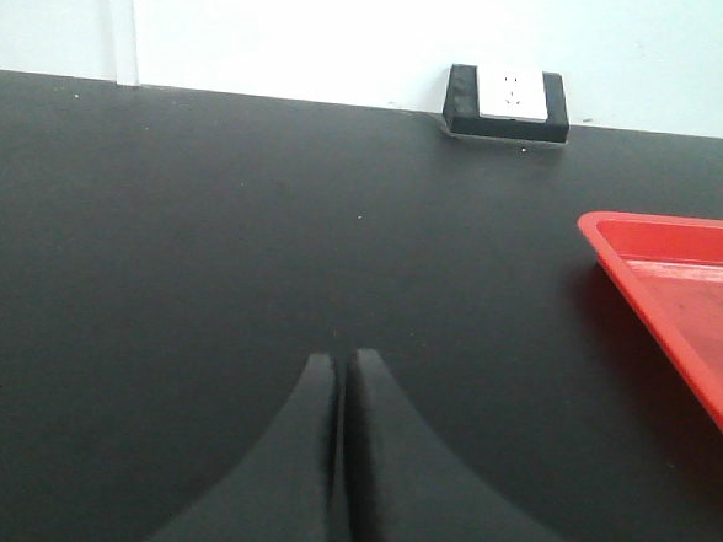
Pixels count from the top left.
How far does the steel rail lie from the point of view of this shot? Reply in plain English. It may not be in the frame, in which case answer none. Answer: none
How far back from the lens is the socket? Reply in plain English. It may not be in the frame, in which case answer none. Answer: The camera is 766 mm from the socket.
